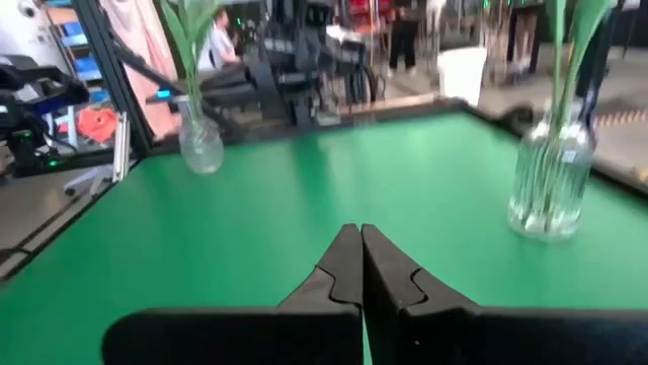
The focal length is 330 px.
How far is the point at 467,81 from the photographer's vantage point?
3.305 meters

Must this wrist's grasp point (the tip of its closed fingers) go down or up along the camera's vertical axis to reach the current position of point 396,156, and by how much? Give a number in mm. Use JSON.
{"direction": "up", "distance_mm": 66}

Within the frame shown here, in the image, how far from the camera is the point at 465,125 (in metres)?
0.664

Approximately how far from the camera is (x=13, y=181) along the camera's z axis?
0.699 metres

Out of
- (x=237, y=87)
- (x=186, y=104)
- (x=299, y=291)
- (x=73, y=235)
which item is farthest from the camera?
(x=237, y=87)

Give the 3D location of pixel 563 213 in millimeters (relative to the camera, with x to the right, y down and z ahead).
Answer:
(237, 29, 326)

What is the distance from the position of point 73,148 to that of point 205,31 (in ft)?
1.691

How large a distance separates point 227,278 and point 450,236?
24.2 cm

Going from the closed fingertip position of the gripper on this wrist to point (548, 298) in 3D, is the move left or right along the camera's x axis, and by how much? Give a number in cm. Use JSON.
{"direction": "right", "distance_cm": 17.4}

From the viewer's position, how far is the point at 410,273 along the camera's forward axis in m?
0.071

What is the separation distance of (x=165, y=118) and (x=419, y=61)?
15.583ft

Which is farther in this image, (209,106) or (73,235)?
(209,106)

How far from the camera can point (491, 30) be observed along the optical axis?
457.7cm

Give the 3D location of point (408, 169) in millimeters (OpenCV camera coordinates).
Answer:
(127, -23, 516)

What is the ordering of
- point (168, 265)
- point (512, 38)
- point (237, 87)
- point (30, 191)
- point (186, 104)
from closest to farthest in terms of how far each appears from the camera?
point (168, 265)
point (186, 104)
point (30, 191)
point (237, 87)
point (512, 38)

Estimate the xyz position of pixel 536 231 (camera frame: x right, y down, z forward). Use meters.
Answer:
(0.218, 0.049, 0.339)

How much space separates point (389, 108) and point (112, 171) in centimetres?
61.0

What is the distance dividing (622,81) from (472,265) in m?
4.982

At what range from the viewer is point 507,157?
1.686 ft

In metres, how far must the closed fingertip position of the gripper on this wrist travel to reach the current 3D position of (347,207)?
0.329

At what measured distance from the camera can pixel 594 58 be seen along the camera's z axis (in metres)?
2.271

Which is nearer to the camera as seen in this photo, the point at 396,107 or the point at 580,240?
the point at 580,240

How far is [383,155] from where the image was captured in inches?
22.71

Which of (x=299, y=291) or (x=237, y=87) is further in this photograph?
(x=237, y=87)

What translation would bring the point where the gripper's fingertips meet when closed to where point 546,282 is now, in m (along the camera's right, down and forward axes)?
(0.183, 0.068, 0.177)

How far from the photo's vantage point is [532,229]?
340 millimetres

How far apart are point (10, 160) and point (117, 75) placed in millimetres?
320
